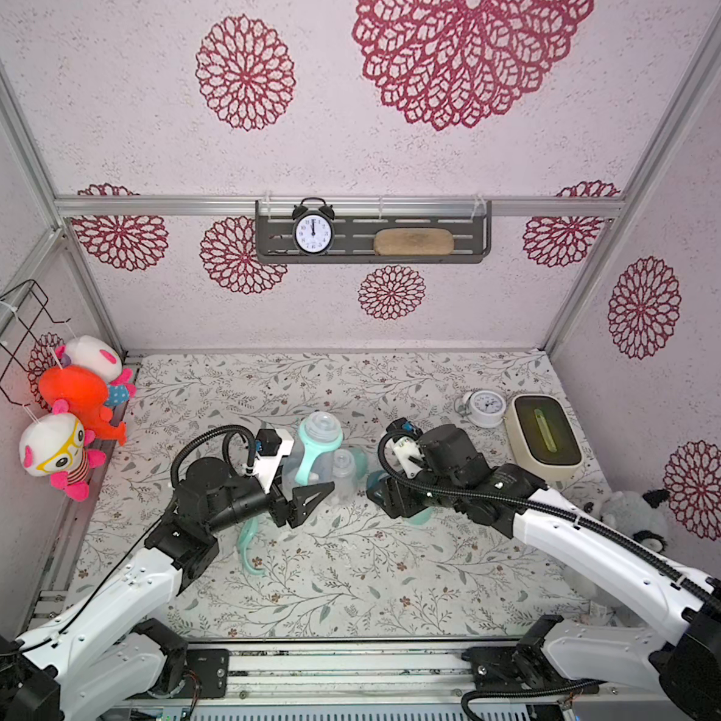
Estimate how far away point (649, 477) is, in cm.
91.9
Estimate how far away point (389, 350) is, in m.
1.275
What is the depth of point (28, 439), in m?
0.822
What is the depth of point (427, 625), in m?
0.809
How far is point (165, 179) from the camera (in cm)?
91.9
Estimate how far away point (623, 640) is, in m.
0.539
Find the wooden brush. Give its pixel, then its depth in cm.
(386, 242), 92.2 cm
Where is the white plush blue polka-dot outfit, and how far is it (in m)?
(92, 354), 0.955 m
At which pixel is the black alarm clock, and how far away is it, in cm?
(313, 228), 91.2 cm
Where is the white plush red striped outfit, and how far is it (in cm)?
(56, 443), 81.7 cm
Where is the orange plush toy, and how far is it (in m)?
(82, 388), 0.908 m
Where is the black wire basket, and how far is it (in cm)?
(3, 355), 77.1 cm
